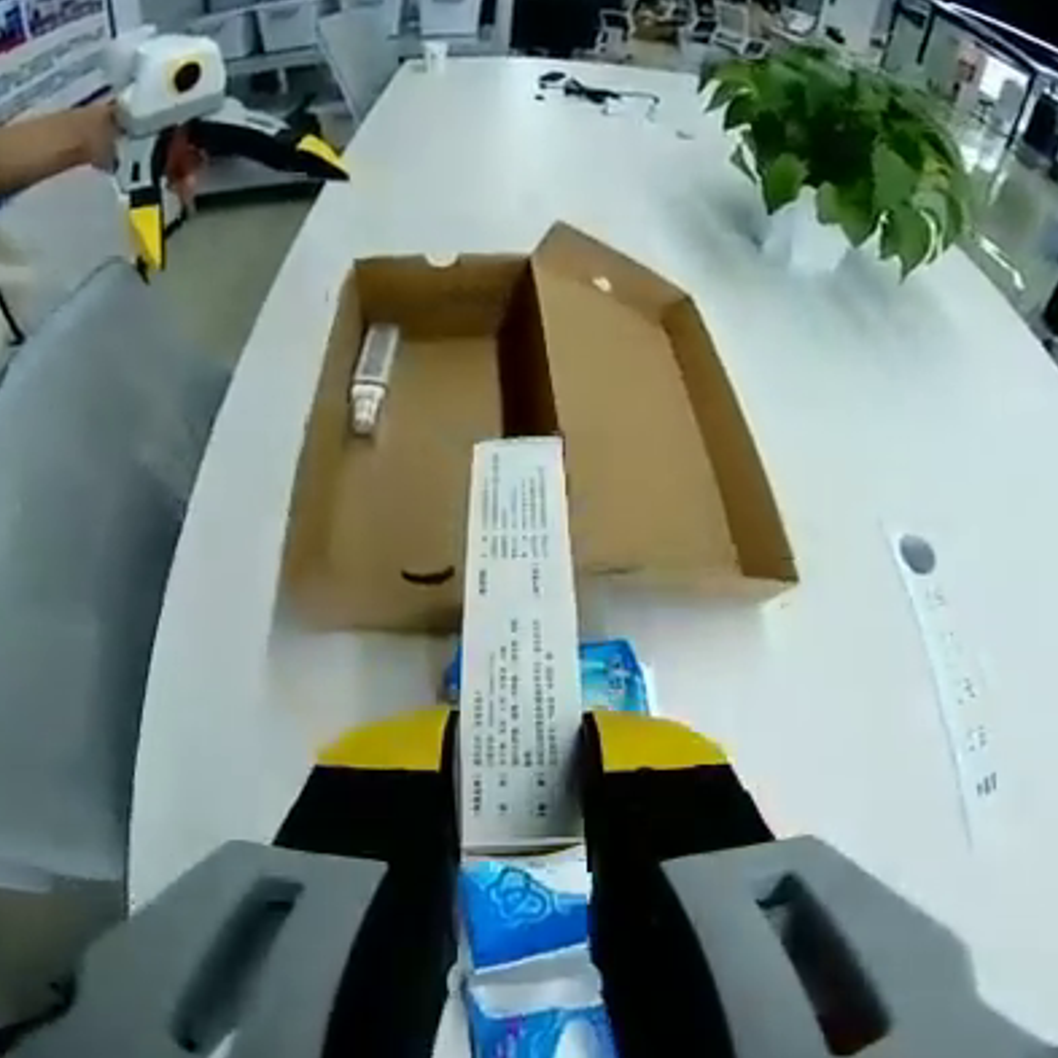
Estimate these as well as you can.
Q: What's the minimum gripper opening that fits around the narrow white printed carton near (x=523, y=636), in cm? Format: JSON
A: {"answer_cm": 2.7}
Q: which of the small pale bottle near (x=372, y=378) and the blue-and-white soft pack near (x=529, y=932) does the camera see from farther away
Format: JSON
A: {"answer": "small pale bottle"}
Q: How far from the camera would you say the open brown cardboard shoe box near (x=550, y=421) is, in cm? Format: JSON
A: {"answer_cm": 35.6}
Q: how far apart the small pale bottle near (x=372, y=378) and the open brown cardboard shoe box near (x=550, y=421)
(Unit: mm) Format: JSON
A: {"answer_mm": 164}
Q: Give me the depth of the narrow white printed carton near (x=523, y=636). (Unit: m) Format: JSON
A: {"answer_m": 0.129}
